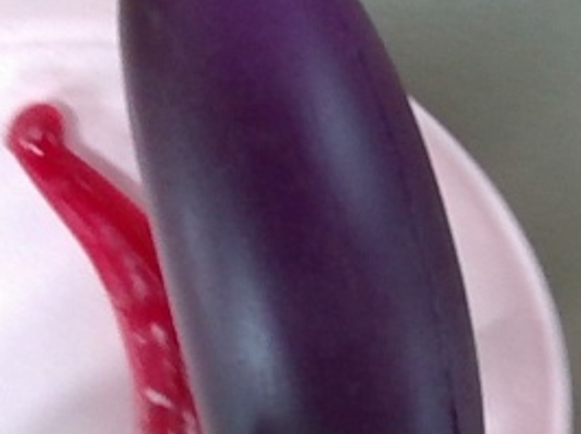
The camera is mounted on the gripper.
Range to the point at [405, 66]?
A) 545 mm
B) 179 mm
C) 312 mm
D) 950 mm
B)

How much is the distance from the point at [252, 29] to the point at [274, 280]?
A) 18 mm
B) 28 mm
B)

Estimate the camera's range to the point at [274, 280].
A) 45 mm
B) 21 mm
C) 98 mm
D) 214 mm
C)

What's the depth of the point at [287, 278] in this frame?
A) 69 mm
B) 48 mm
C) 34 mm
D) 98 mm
D)

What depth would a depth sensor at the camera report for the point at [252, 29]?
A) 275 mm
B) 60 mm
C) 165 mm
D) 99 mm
D)

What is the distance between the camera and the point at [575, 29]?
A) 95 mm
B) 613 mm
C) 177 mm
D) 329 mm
C)

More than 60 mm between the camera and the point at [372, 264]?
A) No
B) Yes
B)

